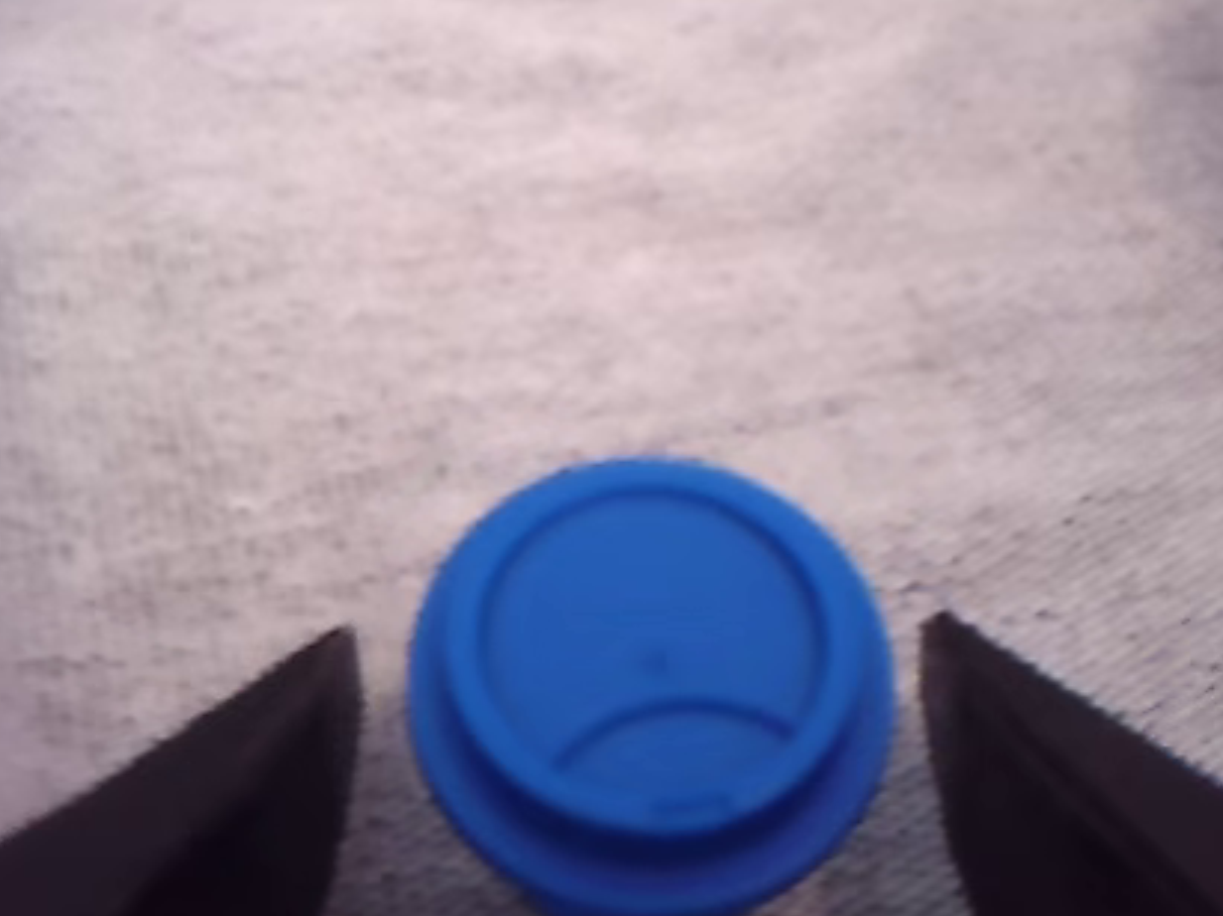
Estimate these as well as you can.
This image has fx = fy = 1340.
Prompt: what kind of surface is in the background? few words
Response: light greyish woven fabric

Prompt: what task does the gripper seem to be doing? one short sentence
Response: The gripper seems to be lining up to grasp a round blue object that looks like a cup lid.

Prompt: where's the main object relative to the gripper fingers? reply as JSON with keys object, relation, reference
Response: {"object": "round blue lid-like object", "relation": "between", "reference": "two dark gripper fingers"}

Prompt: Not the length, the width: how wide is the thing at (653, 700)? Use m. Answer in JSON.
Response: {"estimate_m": 0.03}

